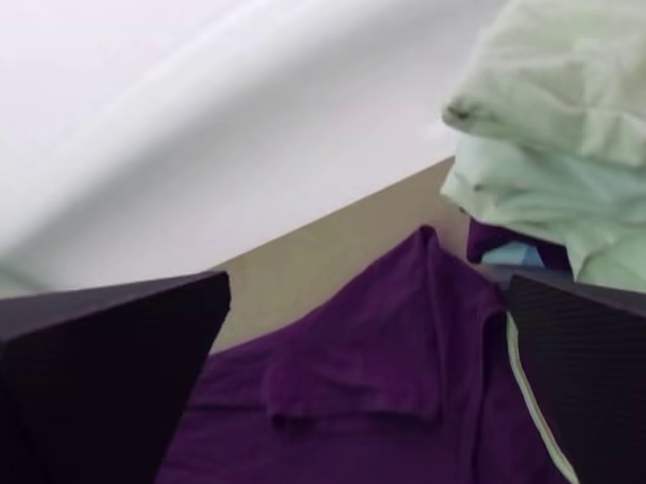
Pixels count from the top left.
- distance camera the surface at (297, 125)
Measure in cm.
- Close to 51.2cm.
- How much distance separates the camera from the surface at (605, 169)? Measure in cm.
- Depth: 22.4cm.
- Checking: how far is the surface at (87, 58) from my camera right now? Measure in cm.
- I'd estimate 38.0cm.
